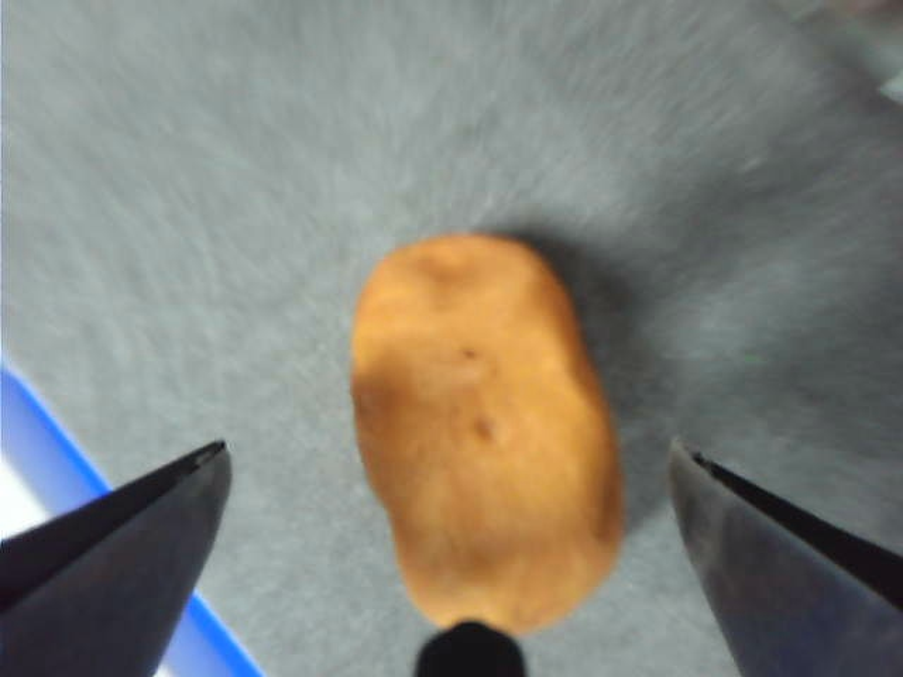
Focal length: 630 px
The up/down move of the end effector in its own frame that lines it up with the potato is 0.002 m up.
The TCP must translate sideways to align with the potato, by 0.005 m to the right.
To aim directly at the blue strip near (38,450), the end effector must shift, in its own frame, down.
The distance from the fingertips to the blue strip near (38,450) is 0.154 m.
